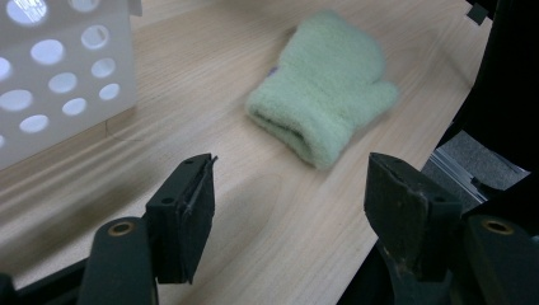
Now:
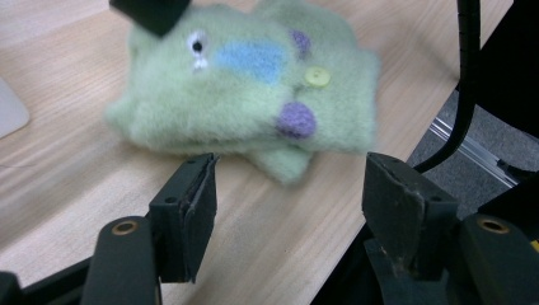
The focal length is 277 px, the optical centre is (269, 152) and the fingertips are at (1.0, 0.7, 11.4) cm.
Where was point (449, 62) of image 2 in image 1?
[464, 71]
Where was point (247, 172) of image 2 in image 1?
[290, 157]
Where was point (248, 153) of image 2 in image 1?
[296, 141]
